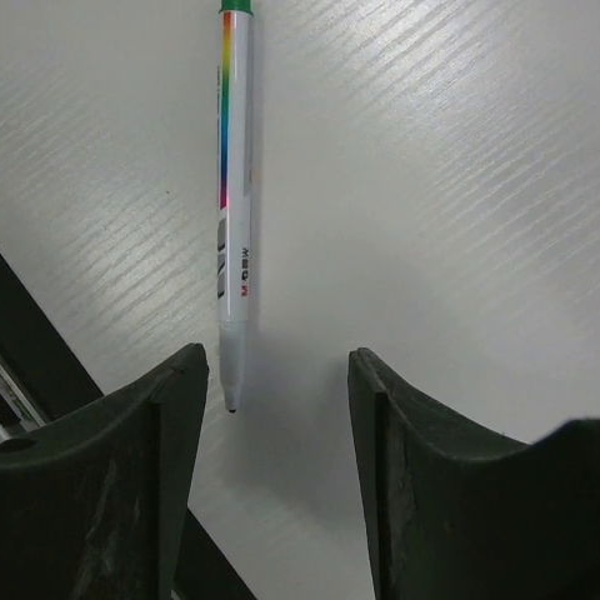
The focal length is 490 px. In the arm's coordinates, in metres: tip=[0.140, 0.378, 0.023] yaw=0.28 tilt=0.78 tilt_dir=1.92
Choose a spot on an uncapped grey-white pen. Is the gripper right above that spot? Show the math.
Uncapped grey-white pen: pixel (234, 188)
Going straight down, the gripper lands at: (288, 344)
Error right in the picture ≈ -0.017 m
Error up in the picture ≈ 0.050 m
Picture right, in the arm's axes = (cos(yaw), sin(yaw)) = (cos(0.28), sin(0.28)) = (0.961, 0.276)
Picture up, in the arm's axes = (-sin(yaw), cos(yaw)) = (-0.276, 0.961)
Move = error right × picture right + error up × picture up = -0.017 × (0.961, 0.276) + 0.050 × (-0.276, 0.961) = (-0.030, 0.043) m
New position = tip + move = (0.140, 0.378) + (-0.030, 0.043) = (0.110, 0.421) m
Distance to move = √((-0.030)² + 0.043²) = 0.052 m
Lined up (within 0.02 m)? 0.052 ≥ 0.02, so no
